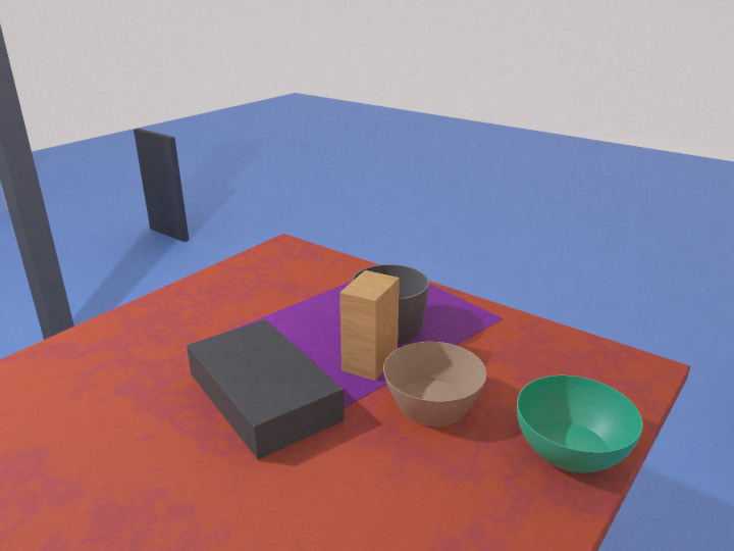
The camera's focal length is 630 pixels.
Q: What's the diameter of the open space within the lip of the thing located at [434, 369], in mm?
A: 146 mm
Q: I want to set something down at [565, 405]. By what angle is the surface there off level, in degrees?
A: 56°
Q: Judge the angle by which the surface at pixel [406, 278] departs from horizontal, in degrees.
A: 88°
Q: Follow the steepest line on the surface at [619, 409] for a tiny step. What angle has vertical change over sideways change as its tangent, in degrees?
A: 73°
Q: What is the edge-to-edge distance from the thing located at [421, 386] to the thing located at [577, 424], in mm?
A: 50 mm
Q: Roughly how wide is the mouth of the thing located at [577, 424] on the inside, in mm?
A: 156 mm
